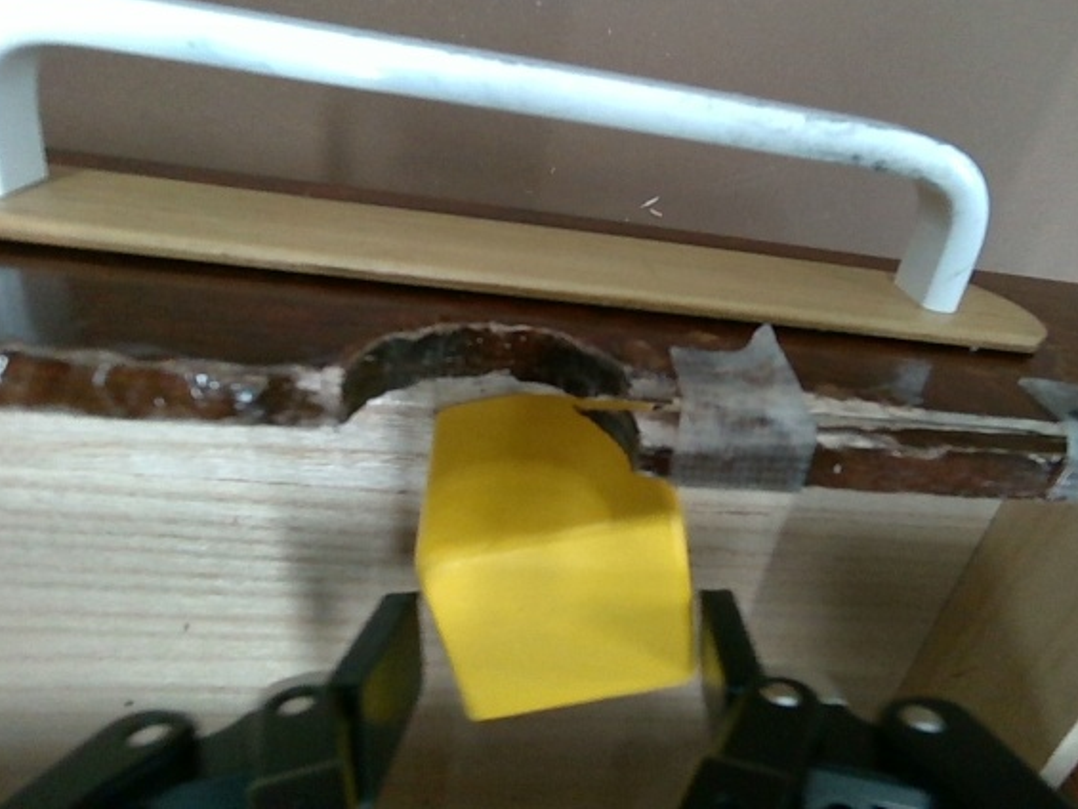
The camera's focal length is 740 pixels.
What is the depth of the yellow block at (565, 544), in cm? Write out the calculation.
True size ~ 4.7 cm
Endpoints: (419, 572), (683, 523)
Size in the image = sqrt((683 - 419)**2 + (572 - 523)**2) = 269 px
Depth = focal length * true size / size in the image = 740 * 4.7 / 269 = 12.9 cm
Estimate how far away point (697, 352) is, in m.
0.11
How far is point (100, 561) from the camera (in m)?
0.18
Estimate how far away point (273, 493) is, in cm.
18.0
